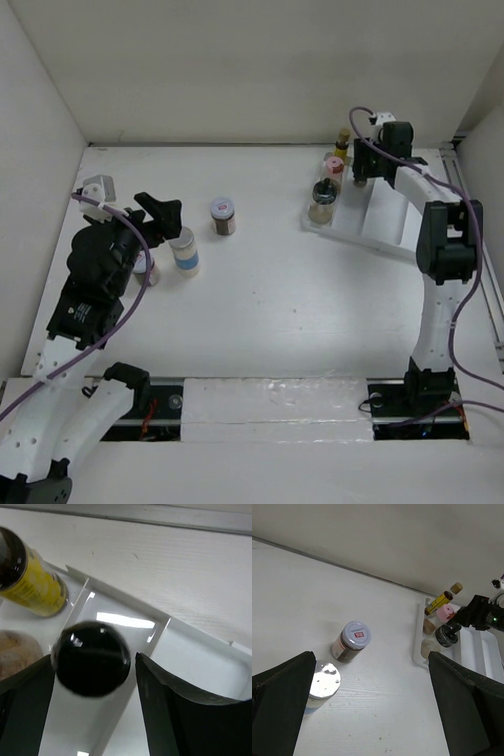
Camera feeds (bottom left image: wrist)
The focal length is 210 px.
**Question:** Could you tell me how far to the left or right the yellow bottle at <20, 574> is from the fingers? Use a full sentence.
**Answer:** Measured left/right from the fingertips, the yellow bottle at <20, 574> sits 4 centimeters to the left.

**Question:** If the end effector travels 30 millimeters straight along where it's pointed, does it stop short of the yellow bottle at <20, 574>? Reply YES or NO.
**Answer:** NO

